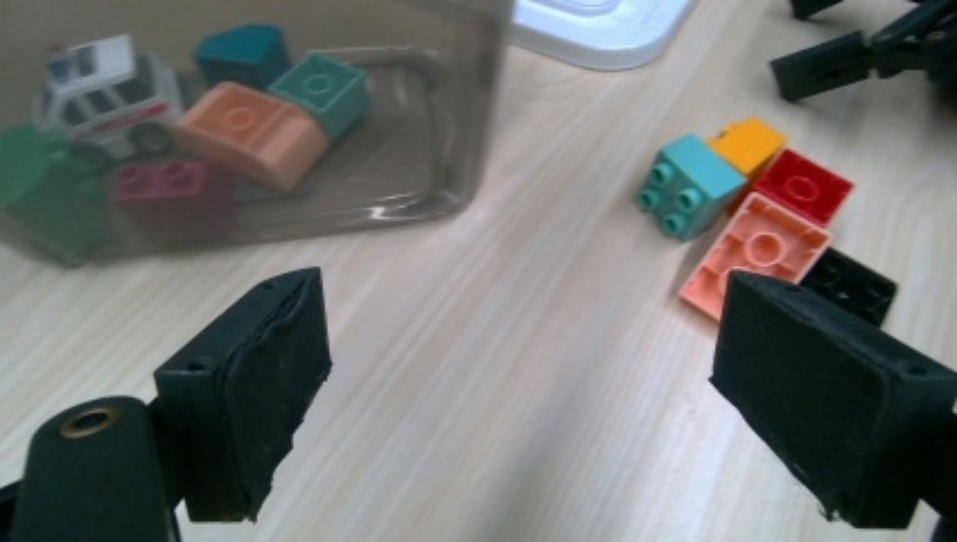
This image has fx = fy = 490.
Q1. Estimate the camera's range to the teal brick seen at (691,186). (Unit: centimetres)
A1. The camera is 19.8 centimetres from the teal brick seen at (691,186).

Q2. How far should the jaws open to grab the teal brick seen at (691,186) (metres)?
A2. It measures about 0.034 metres.

